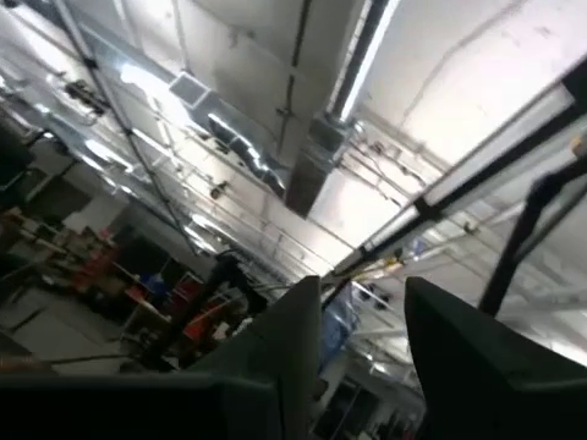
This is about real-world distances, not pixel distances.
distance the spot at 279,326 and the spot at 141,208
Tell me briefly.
About 414 centimetres.
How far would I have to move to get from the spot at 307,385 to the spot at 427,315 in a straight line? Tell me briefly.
roughly 3 centimetres
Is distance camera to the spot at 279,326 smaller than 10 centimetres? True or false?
true
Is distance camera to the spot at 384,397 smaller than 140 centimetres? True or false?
false
